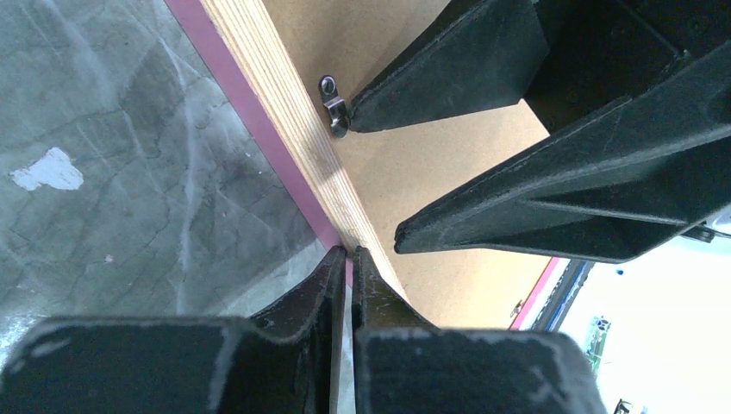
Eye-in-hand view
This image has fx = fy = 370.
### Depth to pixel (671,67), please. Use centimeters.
I'd estimate 10.3cm.

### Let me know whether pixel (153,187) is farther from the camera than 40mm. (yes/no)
yes

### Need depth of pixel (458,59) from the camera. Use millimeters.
It's about 128mm away.

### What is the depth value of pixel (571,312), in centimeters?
Maybe 60.5cm.

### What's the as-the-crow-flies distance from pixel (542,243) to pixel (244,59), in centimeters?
Approximately 10.3cm.

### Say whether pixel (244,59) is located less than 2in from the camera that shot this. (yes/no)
no

